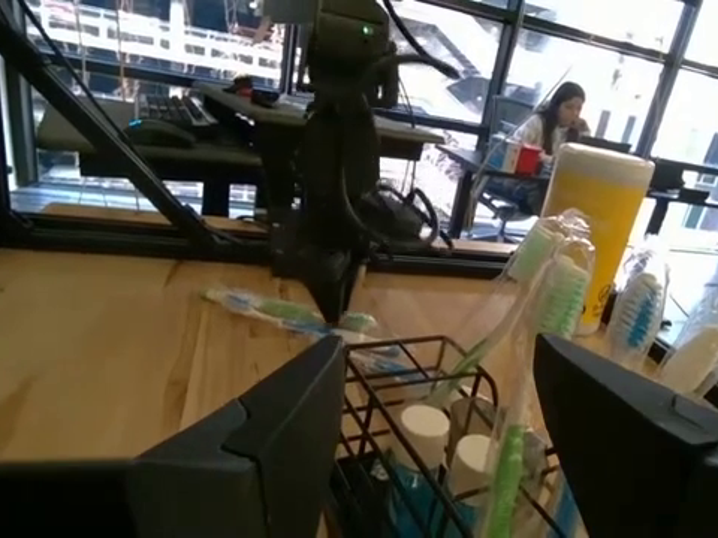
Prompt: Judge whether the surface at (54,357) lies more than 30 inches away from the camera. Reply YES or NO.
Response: NO

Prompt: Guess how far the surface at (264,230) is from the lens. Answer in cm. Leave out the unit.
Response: 69.3

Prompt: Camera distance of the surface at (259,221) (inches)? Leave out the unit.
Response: 28.8

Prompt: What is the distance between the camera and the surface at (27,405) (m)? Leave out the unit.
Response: 0.341

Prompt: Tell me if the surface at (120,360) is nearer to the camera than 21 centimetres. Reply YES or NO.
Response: NO

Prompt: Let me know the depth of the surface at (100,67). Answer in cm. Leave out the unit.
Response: 312.7

